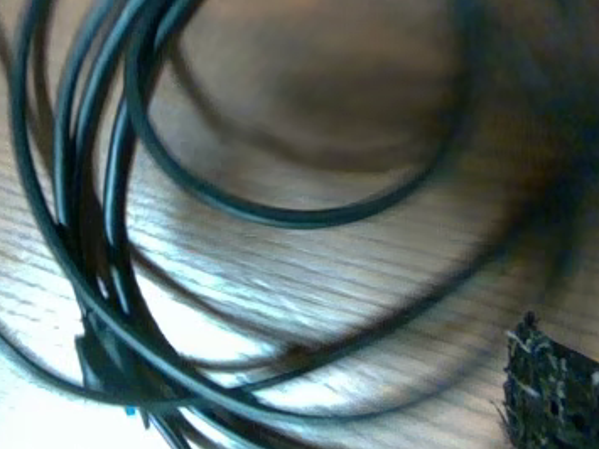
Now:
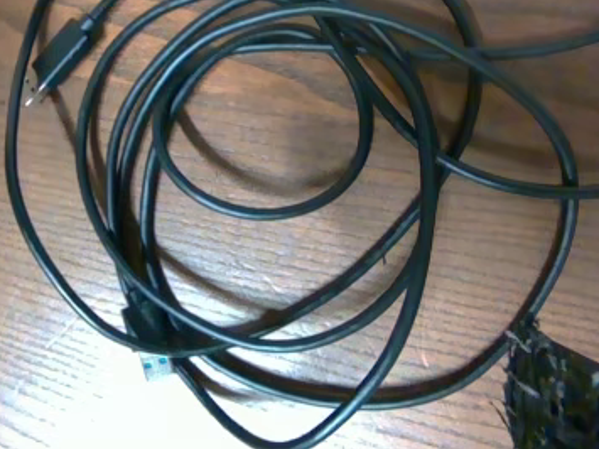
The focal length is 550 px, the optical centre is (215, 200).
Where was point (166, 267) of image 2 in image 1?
[141, 276]
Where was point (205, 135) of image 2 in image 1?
[206, 79]
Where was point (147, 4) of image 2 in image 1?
out of view
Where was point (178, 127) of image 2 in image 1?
[165, 65]
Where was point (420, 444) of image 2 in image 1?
out of view
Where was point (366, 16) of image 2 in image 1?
out of view
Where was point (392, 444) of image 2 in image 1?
out of view
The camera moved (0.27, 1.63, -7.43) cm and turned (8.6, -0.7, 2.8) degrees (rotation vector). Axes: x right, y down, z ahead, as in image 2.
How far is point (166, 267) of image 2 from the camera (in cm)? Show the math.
Same point in image 1: (141, 276)
Lens distortion: small
Without the rotation = (141, 276) rotated by (-8.6, 0.7, -2.8) degrees = (151, 366)
Disparity in y = 366 - 267 = 99 px
Pixels from centre = 366 - 200 = 166 px
Depth = (focal length · move down - pixels from centre · move ahead) / disparity = (550 · 1.63 - 166 · (-7.43)) / 99 = (896.5 - (-1233.38)) / 99 = 2129.88 / 99 = 21.5 cm
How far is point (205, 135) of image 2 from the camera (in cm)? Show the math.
Same point in image 1: (206, 79)
Lens distortion: small
Without the rotation = (206, 79) rotated by (-8.6, 0.7, -2.8) degrees = (209, 164)
Disparity in y = 164 - 135 = 29 px
Pixels from centre = 164 - 200 = -36 px
Depth = (focal length · move down - pixels from centre · move ahead) / disparity = (550 · 1.63 - (-36) · (-7.43)) / 29 = (896.5 - 267.48) / 29 = 629.02 / 29 = 21.7 cm
